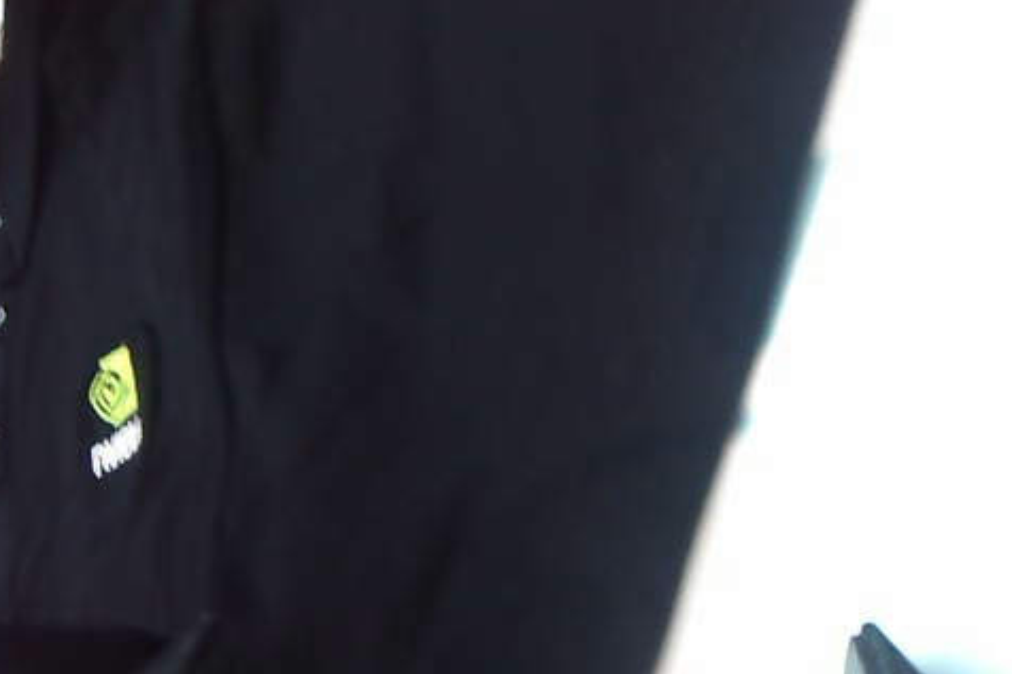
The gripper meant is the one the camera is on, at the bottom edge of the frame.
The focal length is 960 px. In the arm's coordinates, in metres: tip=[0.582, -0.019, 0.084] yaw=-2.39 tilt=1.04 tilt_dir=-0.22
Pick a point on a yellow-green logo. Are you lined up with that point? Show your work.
Yellow-green logo: at (117, 392)
Where the gripper would land if lowered straight down: (762, 635)
Error right in the picture ≈ -0.219 m
Error up in the picture ≈ 0.046 m
Picture right, in the arm's axes = (cos(yaw), sin(yaw)) = (cos(-2.39), sin(-2.39)) = (-0.731, -0.683)
Picture up, in the arm's axes = (-sin(yaw), cos(yaw)) = (0.683, -0.731)
Move = error right × picture right + error up × picture up = -0.219 × (-0.731, -0.683) + 0.046 × (0.683, -0.731) = (0.192, 0.116) m
Target = tip + move = (0.582, -0.019) + (0.192, 0.116) = (0.774, 0.097) m
Distance to move = √(0.192² + 0.116²) = 0.224 m
Lined up (within 0.02 m)? 0.224 ≥ 0.02, so no
